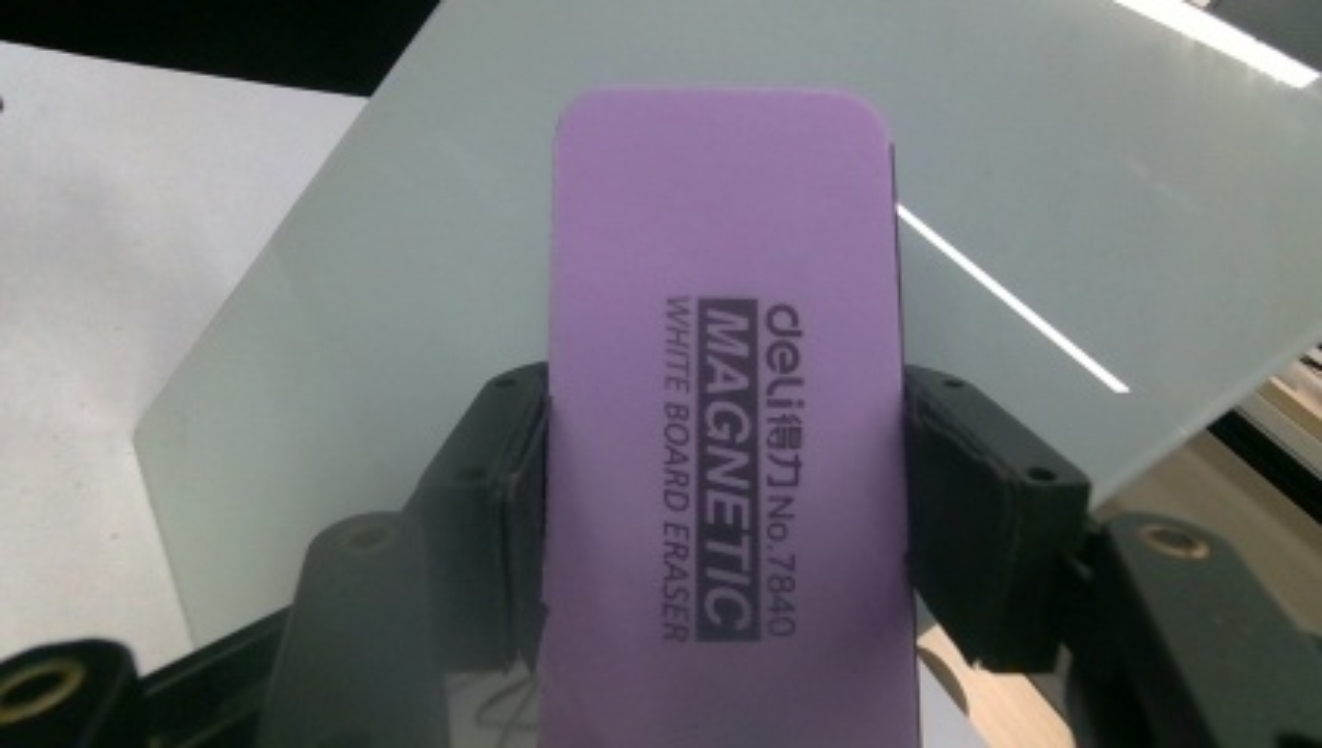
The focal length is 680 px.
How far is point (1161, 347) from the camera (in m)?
0.11
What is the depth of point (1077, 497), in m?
0.07
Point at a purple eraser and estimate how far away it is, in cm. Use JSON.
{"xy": [728, 643], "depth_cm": 8.0}
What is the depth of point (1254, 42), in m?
0.11
